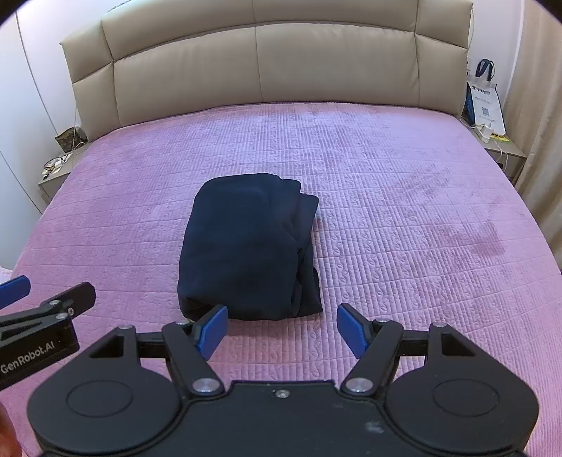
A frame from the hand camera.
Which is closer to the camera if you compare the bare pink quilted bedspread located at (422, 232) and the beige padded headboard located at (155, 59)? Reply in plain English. Weighing the bare pink quilted bedspread located at (422, 232) against the beige padded headboard located at (155, 59) for camera distance, the nearer is the bare pink quilted bedspread.
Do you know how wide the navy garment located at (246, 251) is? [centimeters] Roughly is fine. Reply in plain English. The breadth of the navy garment located at (246, 251) is about 24 cm.
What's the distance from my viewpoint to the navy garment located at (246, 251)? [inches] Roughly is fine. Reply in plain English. The estimated depth of the navy garment located at (246, 251) from the camera is 17 in.
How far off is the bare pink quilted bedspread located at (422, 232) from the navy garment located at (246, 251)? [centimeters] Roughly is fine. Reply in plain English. As the crow flies, the navy garment located at (246, 251) to the bare pink quilted bedspread located at (422, 232) is 39 cm.
